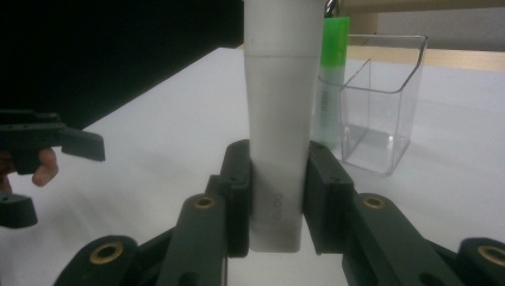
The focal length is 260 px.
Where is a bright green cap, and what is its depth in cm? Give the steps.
Location: (335, 30)
Opposite edges: (332, 66), (337, 18)
Span in pixels = sqrt((337 - 332)**2 + (66 - 18)**2) = 48 px
True span ~ 4.0 cm
Distance = focal length * true span / span in pixels = 260 * 4.0 / 48 = 21.7 cm
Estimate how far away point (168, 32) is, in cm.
102.5
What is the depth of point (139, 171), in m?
0.324
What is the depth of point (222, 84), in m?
0.460
